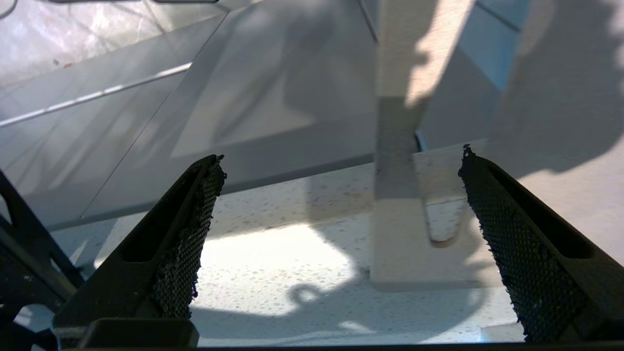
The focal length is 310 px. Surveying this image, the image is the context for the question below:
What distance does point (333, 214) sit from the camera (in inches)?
7.22

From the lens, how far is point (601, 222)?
0.173 m

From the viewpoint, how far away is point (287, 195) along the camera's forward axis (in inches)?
8.09

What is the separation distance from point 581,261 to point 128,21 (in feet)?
3.515

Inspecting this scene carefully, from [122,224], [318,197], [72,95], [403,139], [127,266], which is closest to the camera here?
[127,266]

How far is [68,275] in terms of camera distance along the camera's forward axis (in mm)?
205

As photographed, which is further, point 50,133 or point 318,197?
point 50,133

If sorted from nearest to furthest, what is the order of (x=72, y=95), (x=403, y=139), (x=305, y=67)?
1. (x=403, y=139)
2. (x=305, y=67)
3. (x=72, y=95)

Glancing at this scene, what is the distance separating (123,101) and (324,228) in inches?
19.30

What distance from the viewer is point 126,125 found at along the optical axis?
441 millimetres

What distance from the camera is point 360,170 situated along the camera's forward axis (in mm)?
204

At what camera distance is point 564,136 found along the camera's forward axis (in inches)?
5.29

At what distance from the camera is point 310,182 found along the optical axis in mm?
208

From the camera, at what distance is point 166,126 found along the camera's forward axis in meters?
0.397

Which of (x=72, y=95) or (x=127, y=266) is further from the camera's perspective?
(x=72, y=95)

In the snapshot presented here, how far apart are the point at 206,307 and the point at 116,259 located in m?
0.201

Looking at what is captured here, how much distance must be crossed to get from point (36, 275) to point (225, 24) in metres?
0.698

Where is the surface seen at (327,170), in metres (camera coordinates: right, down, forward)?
(0.012, -0.005, 0.250)

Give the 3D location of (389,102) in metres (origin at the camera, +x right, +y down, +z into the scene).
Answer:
(0.031, -0.030, 0.125)

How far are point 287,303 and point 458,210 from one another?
150mm

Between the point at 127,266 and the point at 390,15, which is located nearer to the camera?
the point at 127,266

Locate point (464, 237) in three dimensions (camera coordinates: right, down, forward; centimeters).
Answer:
(8.9, 3.6, 18.3)

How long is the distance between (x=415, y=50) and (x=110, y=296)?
0.377 feet
